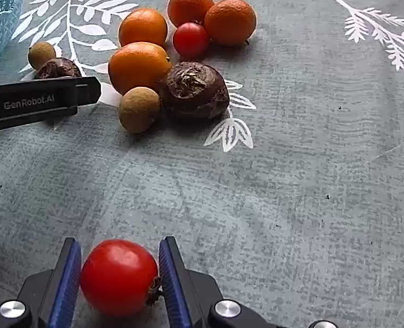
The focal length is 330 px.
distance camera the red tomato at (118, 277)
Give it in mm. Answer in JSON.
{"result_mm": 106}
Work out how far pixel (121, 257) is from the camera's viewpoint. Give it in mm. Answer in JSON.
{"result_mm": 110}
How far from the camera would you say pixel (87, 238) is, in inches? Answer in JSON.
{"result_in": 5.9}
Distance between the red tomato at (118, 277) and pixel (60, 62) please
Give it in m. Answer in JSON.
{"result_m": 0.167}
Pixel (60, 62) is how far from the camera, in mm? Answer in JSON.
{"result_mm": 209}
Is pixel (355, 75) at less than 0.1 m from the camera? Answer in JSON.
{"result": false}
